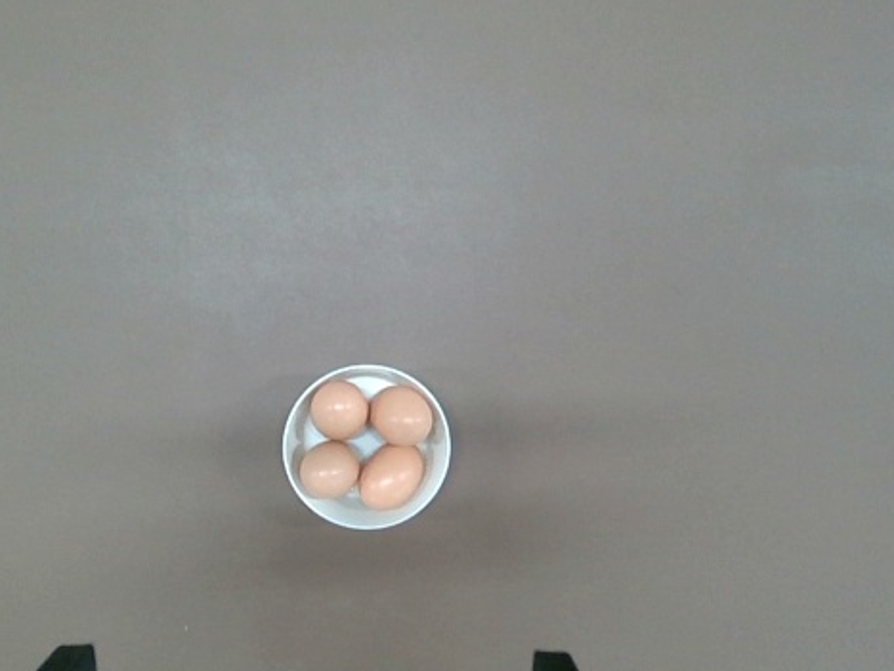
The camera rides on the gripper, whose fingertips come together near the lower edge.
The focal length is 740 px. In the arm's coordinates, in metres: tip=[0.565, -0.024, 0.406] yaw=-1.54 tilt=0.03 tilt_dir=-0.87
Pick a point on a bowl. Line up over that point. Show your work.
Bowl: pixel (367, 446)
Where the gripper would land: (338, 431)
Error right in the image ~ 0.021 m
Error up in the image ~ -0.015 m
Image right, in the arm's axes = (cos(yaw), sin(yaw)) = (cos(-1.54), sin(-1.54)) = (0.031, -1.000)
Image up, in the arm's axes = (-sin(yaw), cos(yaw)) = (1.000, 0.031)
Move = error right * image right + error up * image up = 0.021 * (0.031, -1.000) + (-0.015) * (1.000, 0.031) = (-0.014, -0.021) m
Goal = tip + move = (0.565, -0.024) + (-0.014, -0.021) = (0.551, -0.045) m
Length of the move = sqrt((-0.014)**2 + (-0.021)**2) = 0.025 m
Already lined up (within 0.02 m)? 0.025 >= 0.02, so no
